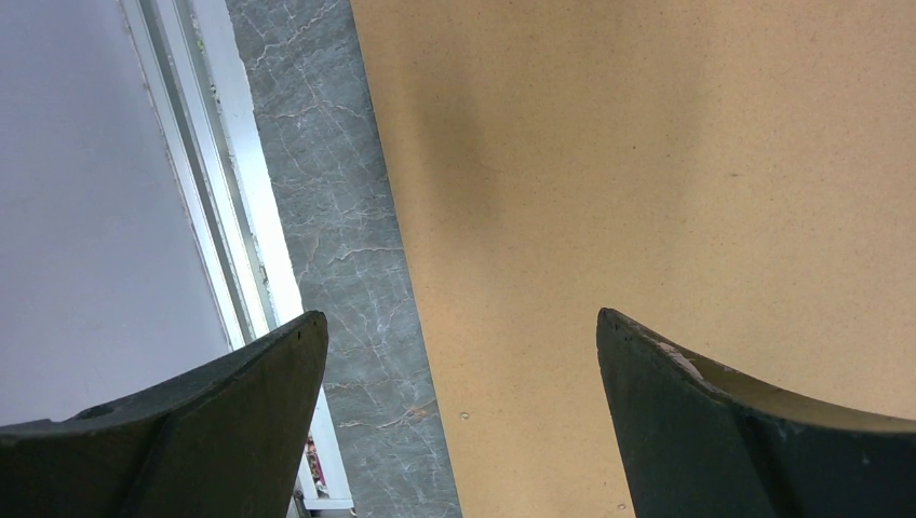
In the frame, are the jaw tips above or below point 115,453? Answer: above
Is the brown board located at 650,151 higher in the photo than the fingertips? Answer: yep
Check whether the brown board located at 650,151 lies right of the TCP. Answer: yep
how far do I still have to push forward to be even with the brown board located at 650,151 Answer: approx. 85 millimeters
